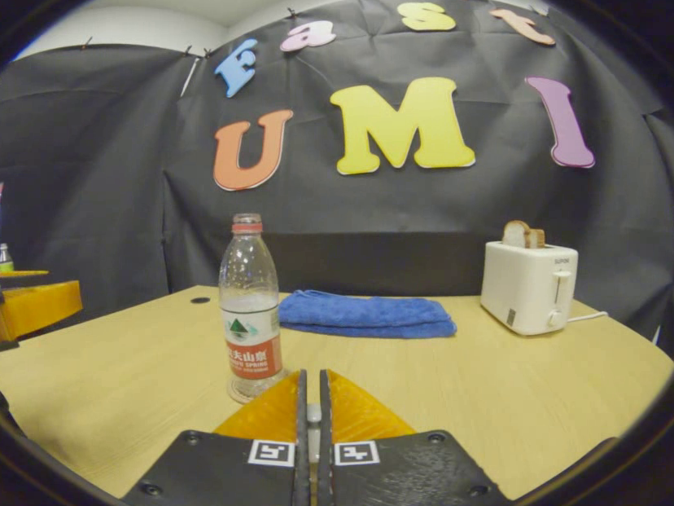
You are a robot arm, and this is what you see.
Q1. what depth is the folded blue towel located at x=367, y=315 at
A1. 472mm

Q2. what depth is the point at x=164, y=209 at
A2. 856mm

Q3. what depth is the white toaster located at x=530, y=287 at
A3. 335mm

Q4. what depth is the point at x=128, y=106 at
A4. 649mm

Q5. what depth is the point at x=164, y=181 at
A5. 862mm

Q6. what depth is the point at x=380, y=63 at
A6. 594mm

